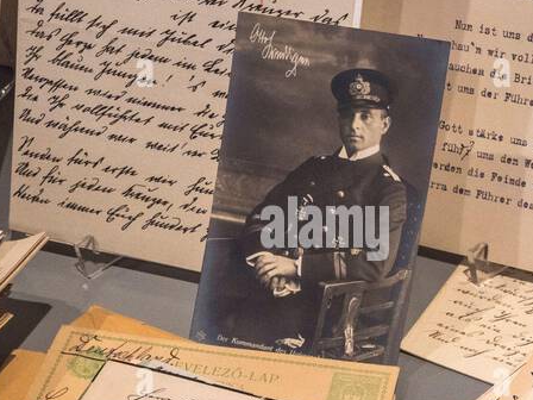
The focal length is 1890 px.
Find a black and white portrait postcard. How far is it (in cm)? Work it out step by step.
Location: (320, 189)
Endpoints: (293, 352), (349, 31)
Apparent span = √((349 − 293)² + (352 − 31)²) = 326 px
Physical span ≈ 11.6 cm
Depth = focal length × physical span / apparent span = 1890 × 11.6 / 326 = 67.3 cm
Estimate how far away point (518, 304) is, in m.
0.707
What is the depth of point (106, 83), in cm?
71.3
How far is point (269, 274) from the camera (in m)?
0.676
